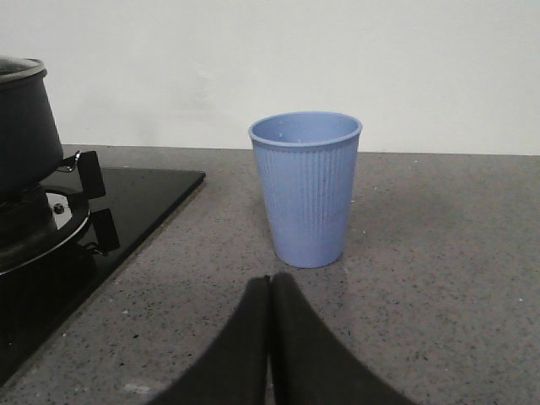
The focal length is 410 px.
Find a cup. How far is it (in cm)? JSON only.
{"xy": [305, 149], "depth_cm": 25.9}
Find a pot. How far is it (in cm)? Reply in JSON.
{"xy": [30, 147], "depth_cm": 33.0}
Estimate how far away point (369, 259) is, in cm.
32.5
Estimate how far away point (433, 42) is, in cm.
46.5
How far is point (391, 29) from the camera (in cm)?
47.0
